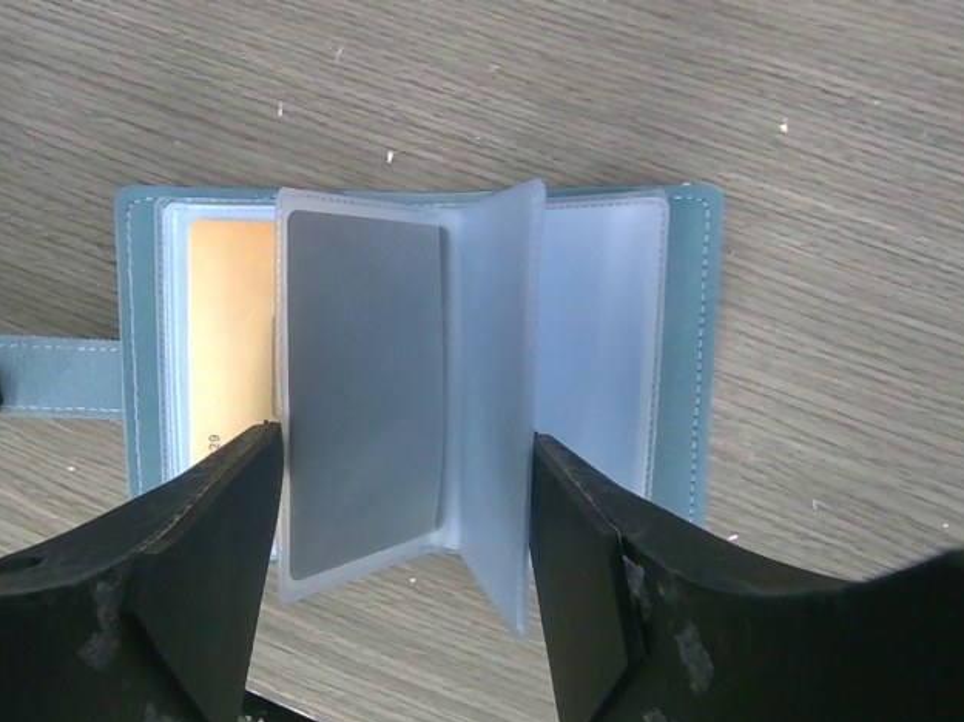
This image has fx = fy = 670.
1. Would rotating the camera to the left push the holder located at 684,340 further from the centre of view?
yes
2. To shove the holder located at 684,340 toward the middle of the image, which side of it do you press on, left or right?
right
